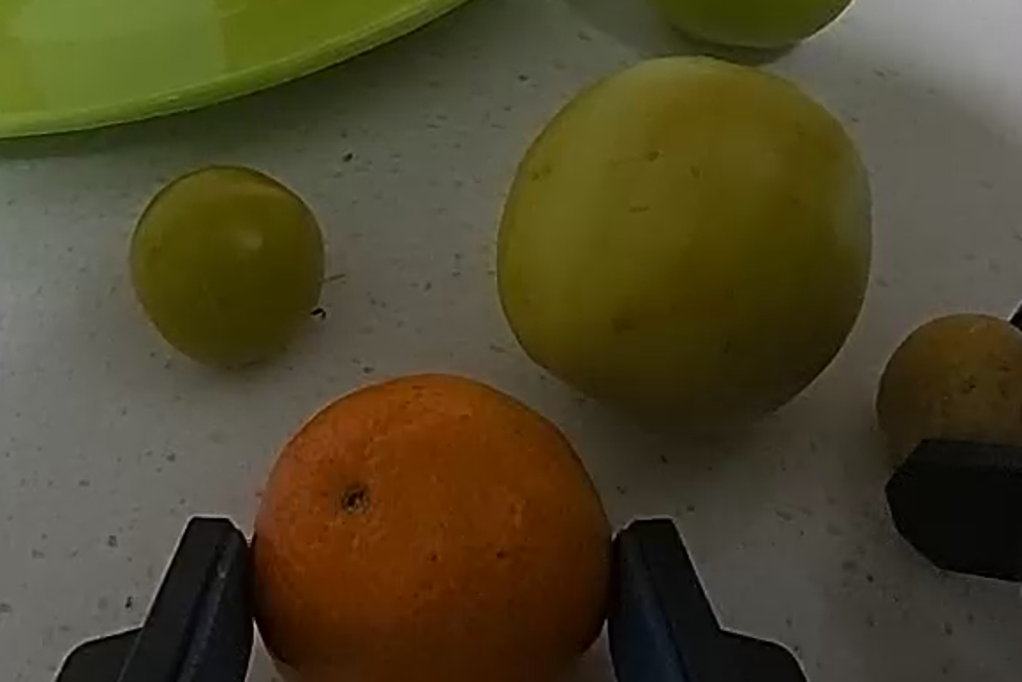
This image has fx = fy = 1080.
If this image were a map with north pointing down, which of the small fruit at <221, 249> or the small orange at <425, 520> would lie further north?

The small orange.

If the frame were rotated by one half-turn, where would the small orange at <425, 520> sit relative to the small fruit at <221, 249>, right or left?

Left.

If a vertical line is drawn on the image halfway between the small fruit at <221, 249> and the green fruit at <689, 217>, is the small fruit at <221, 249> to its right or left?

Left.

